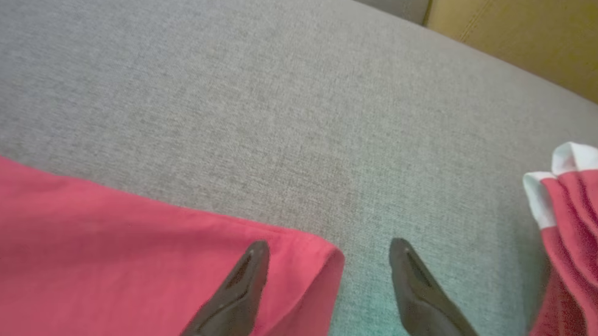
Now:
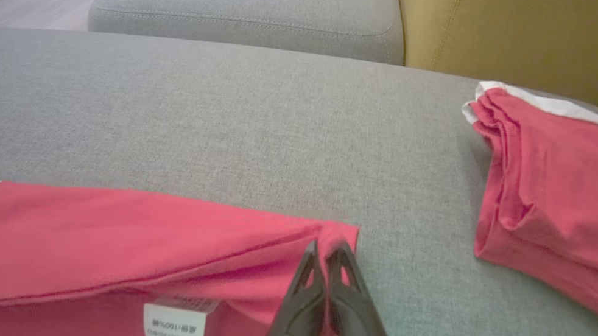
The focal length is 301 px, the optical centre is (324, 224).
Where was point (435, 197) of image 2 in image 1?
out of view
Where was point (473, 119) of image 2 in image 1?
[545, 217]
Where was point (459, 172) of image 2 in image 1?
[493, 288]
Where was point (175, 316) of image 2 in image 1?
out of view
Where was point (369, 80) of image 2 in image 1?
[379, 66]
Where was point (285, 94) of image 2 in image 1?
[228, 83]
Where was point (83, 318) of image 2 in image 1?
out of view
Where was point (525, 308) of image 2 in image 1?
out of view
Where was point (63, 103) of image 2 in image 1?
out of view
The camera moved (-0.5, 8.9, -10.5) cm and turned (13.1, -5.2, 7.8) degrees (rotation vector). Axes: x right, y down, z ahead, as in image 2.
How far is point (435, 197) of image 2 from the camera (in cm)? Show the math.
Match in image 1: out of view, so can't triangulate
Estimated depth ≈ 21.2 cm
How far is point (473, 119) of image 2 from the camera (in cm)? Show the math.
Match in image 1: (545, 217)
Lens distortion: small
Without the rotation = (545, 217) rotated by (-13.1, 5.2, -7.8) degrees = (594, 254)
Parallax in y = 254 - 119 = 135 px
Pixels from centre = 254 - 224 = 30 px
Depth = (focal length × move down - pixels from centre × move ahead) / parallax = (301 × 8.9 - 30 × (-10.5)) / 135 = (2678.9 - (-315)) / 135 = 2993.9 / 135 = 22.2 cm
